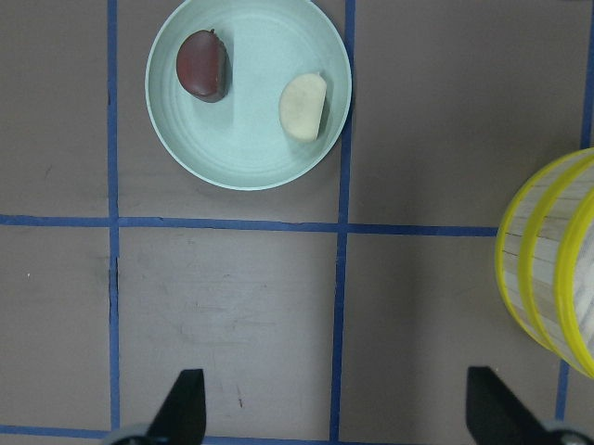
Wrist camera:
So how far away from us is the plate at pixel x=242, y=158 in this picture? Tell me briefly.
Around 17.3 inches.
